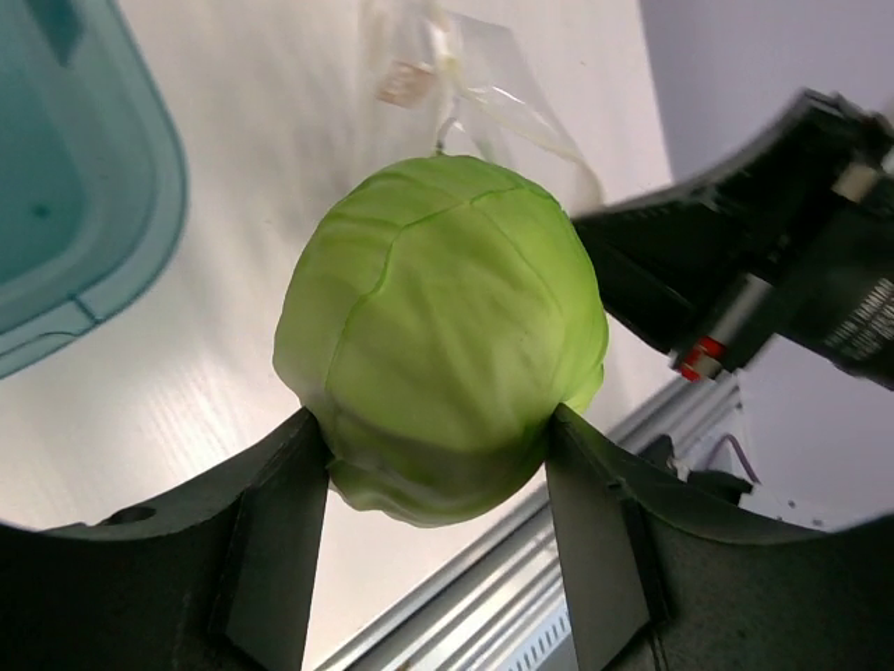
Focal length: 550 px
Grasp planning: width of the pale green cabbage at (440, 336)? (Unit: m) No need to be exact.
0.08 m
If I drew a straight line from the pale green cabbage at (440, 336) to the translucent blue tray at (133, 252), how long would it be? (Unit: m) No need to be exact.
0.21 m
